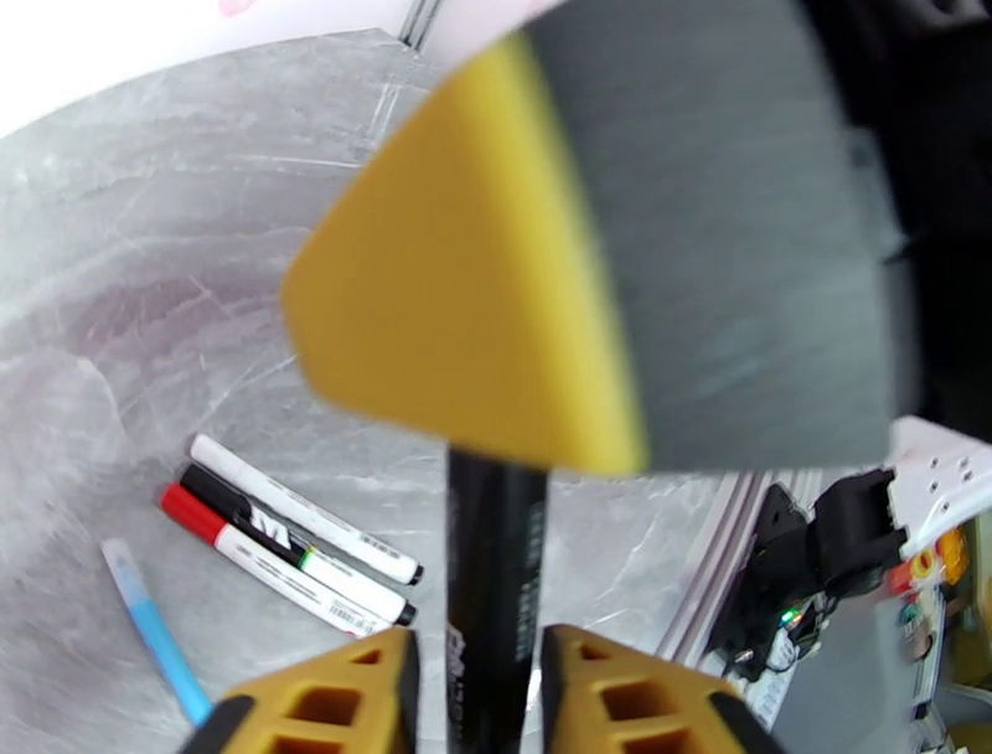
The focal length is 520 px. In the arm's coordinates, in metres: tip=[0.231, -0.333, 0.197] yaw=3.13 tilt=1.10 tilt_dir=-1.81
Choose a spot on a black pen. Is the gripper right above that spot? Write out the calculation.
Black pen: at (496, 559)
Spot straight below the gripper: (496, 644)
Error right in the picture: about -0.012 m
Error up in the picture: about 0.011 m
Picture right, in the arm's axes = (cos(yaw), sin(yaw)) = (cos(3.13), sin(3.13)) = (-1.000, 0.012)
Picture up, in the arm's axes = (-sin(yaw), cos(yaw)) = (-0.012, -1.000)
Move = error right * picture right + error up * picture up = -0.012 * (-1.000, 0.012) + 0.011 * (-0.012, -1.000) = (0.012, -0.011) m
Goal = tip + move = (0.231, -0.333) + (0.012, -0.011) = (0.243, -0.344) m
Distance to move = sqrt(0.012^2 + (-0.011)^2) = 0.016 m
Lined up (within 0.02 m)? 0.016 < 0.02, so yes
